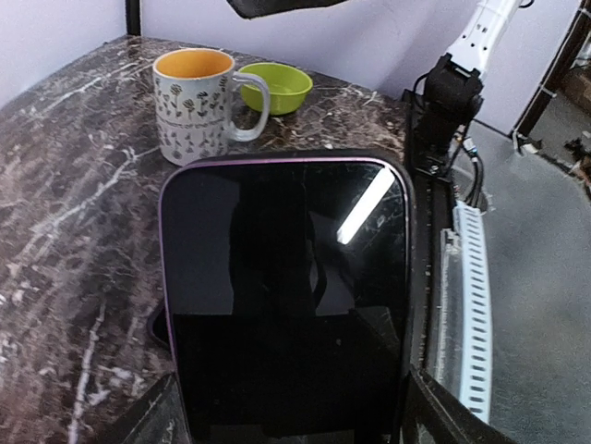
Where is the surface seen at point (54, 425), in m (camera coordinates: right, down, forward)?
(-0.181, 0.157, 0.164)

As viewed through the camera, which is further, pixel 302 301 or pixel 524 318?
pixel 524 318

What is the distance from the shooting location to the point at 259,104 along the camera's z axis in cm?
43.2

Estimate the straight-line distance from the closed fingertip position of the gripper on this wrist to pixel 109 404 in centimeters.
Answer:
18.9

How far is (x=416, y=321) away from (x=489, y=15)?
1.349 ft

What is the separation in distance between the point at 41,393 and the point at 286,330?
0.244 metres

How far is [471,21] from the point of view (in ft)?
1.082

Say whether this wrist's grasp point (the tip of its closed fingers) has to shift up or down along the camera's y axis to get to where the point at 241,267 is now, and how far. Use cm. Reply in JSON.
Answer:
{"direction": "up", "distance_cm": 4.2}

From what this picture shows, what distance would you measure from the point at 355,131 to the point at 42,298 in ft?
1.515

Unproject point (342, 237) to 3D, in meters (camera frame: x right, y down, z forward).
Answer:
(0.015, 0.004, 0.086)

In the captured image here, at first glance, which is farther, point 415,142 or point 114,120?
point 415,142

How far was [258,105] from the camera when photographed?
43.6 centimetres

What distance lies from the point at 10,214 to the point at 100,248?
0.476 ft

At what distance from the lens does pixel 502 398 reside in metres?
0.230

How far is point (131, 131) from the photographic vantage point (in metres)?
0.388

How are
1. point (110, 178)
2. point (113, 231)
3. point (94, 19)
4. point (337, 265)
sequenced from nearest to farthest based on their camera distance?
point (337, 265)
point (113, 231)
point (110, 178)
point (94, 19)

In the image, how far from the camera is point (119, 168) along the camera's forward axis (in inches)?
13.44

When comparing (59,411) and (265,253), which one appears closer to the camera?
(265,253)

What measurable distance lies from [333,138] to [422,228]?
183mm

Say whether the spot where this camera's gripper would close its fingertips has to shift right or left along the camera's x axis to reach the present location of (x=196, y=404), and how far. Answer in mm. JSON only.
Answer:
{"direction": "left", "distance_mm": 32}

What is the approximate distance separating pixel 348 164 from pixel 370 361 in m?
0.057

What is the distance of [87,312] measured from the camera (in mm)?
231

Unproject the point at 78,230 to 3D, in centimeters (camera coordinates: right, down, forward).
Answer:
(-21.7, 0.8, 27.9)

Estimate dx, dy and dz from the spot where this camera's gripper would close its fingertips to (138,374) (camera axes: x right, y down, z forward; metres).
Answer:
(-0.119, 0.064, 0.118)

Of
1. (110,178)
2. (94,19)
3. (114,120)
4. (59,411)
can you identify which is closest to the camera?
(59,411)

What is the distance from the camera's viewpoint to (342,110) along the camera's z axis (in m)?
0.507

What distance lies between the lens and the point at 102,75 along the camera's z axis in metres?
0.487
